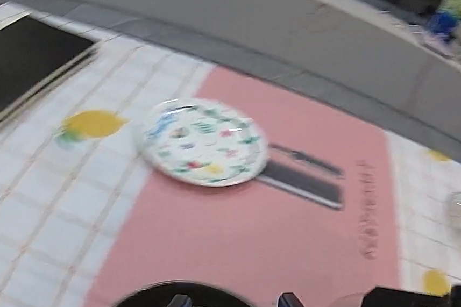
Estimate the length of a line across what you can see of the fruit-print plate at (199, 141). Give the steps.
True size ≈ 14.7 cm
Edge pixels: (138, 133), (267, 151)
Size in the image = √((267 - 138)² + (151 - 133)²) = 130 px
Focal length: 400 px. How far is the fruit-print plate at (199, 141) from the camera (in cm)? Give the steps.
Depth = focal length × true size / size in the image = 400 × 14.7 / 130 = 45.2 cm
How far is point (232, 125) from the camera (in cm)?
47.9
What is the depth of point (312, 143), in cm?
51.9
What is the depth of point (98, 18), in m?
1.377
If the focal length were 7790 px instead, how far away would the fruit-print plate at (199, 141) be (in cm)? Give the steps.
Depth = focal length × true size / size in the image = 7790 × 14.7 / 130 = 880.9 cm
